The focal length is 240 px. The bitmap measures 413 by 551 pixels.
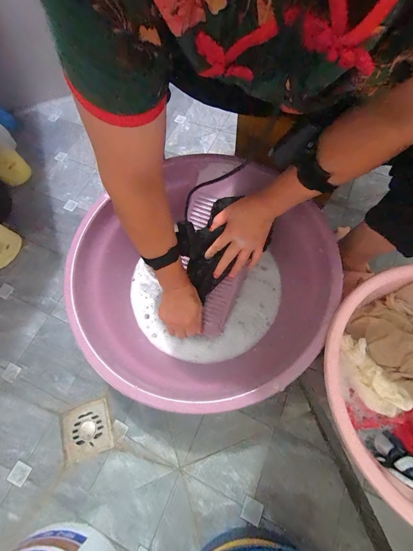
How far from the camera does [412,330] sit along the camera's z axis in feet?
1.199

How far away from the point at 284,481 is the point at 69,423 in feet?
1.461

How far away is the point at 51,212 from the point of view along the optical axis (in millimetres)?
696

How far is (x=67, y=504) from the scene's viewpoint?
454 mm

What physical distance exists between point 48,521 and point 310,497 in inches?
19.01

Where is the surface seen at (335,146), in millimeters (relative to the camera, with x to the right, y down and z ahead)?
(168, -167, 310)

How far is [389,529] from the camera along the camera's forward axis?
43.0 cm

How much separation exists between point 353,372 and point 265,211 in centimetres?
31.1

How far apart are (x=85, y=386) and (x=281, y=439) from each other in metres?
0.426

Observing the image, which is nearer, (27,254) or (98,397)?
(98,397)

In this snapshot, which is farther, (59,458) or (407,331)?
(59,458)

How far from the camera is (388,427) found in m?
0.384

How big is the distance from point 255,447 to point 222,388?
0.191 metres

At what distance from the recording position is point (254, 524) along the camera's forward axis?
1.388 feet

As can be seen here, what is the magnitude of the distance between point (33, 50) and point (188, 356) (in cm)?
112.3

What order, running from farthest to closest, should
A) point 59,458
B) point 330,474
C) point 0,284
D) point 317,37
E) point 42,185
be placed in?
point 42,185 → point 0,284 → point 59,458 → point 330,474 → point 317,37

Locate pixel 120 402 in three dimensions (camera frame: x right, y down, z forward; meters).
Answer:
(-0.184, 0.272, 0.513)

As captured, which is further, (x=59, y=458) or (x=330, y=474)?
(x=59, y=458)

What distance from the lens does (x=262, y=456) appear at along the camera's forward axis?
0.462m

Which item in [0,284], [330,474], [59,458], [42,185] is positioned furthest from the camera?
[42,185]

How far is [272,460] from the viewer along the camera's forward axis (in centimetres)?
45.8

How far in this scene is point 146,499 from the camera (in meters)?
0.451

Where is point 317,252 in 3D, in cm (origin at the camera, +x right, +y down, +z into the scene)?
(20.6, -4.2, 44.4)
